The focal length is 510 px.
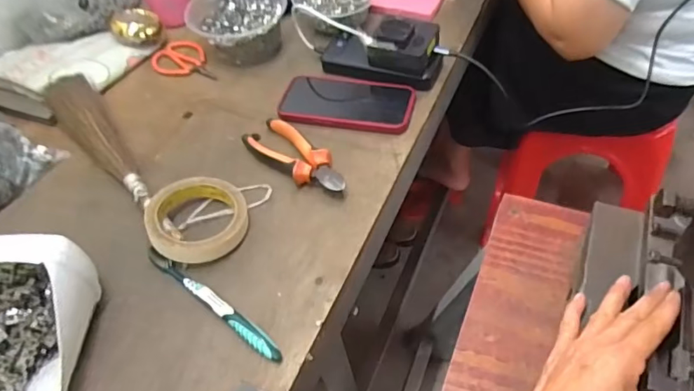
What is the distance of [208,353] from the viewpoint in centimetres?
46.9

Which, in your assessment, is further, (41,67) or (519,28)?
(519,28)

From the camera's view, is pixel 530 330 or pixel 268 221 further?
pixel 268 221

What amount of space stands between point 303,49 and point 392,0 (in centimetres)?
16.2

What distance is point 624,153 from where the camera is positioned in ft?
3.112

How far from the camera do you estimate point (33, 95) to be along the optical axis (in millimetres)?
717

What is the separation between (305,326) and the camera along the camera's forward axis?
1.559 ft

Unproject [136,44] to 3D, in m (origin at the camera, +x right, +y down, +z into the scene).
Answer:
(-0.291, -0.210, 0.750)

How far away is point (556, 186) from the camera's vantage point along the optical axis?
144.4 cm

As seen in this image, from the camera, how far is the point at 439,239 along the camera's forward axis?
4.240 feet

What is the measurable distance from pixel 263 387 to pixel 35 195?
1.207 feet

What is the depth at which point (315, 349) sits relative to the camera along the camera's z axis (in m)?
0.465

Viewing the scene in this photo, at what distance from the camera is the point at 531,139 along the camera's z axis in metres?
0.998

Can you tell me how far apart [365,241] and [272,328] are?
0.423 ft

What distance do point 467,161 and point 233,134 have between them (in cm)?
68.6

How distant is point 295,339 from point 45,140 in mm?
415

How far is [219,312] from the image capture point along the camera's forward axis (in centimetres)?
47.9

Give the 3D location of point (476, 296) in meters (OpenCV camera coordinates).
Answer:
(0.134, 0.104, 0.508)

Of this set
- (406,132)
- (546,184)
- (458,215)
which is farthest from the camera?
(546,184)

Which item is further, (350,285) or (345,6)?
(345,6)

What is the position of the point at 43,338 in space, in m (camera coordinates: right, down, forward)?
(-0.261, 0.124, 0.466)

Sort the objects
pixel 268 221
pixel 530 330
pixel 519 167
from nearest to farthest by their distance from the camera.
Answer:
pixel 530 330
pixel 268 221
pixel 519 167

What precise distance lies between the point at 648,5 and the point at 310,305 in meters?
0.630
